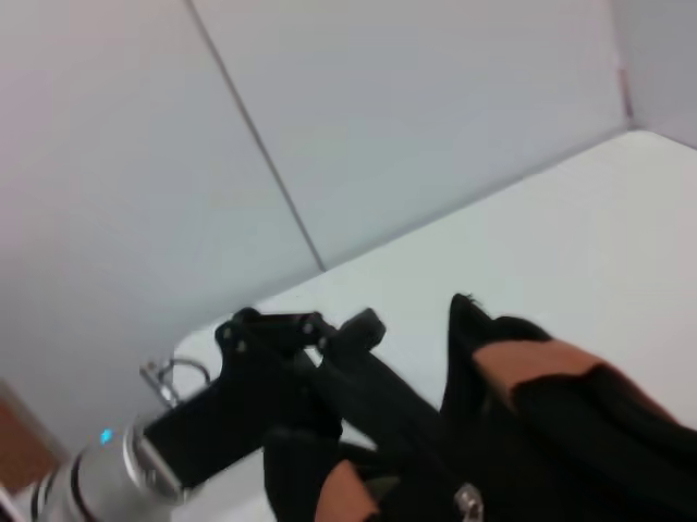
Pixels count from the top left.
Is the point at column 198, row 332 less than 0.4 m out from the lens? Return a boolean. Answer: false
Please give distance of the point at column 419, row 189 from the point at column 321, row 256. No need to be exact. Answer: roughly 0.14 m
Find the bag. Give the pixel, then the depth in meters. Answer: column 565, row 423, 0.24 m
